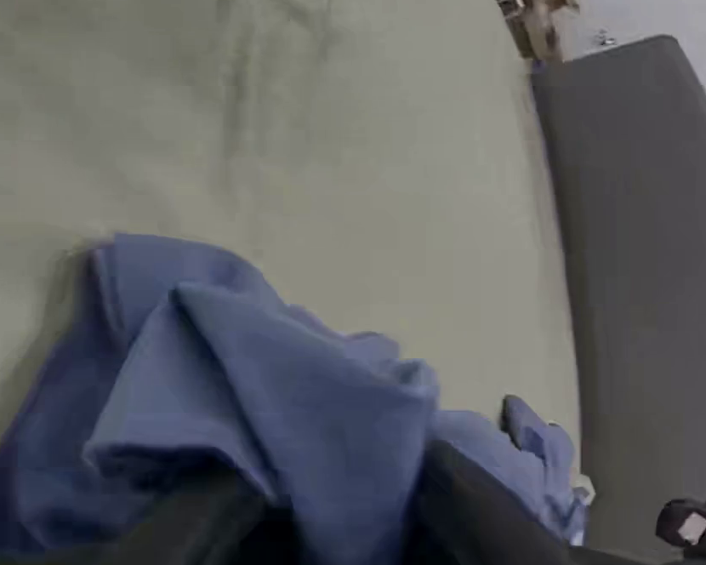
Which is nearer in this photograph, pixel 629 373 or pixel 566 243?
pixel 629 373

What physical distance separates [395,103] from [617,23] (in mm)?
7827

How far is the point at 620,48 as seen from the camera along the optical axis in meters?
1.238

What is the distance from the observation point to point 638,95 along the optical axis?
1148mm

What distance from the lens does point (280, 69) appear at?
25.1 cm

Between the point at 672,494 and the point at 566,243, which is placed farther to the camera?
the point at 566,243

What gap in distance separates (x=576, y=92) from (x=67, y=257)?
4.860 ft

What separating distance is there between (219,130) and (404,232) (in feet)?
0.621

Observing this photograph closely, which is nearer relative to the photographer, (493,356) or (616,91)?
(493,356)

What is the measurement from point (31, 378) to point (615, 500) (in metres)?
1.050

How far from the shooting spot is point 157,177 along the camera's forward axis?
174 mm

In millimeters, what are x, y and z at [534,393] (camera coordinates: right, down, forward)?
(253, 163, 647)

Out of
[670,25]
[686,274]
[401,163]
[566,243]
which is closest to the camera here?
[401,163]

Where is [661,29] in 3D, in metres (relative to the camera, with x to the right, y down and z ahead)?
(4.946, -3.758, 5.872)

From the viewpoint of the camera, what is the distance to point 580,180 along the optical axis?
1.171m

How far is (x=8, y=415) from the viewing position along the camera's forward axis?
115mm

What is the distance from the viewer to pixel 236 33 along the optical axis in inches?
8.70

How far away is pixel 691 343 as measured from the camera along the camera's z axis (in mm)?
873

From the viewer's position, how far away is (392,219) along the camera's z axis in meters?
0.349

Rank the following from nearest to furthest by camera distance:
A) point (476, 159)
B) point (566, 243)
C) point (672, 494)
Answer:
point (476, 159) → point (672, 494) → point (566, 243)

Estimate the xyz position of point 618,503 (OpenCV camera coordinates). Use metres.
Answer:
(0.533, 0.472, 0.842)

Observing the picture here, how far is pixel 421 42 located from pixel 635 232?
828mm

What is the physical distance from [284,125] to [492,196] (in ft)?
1.464
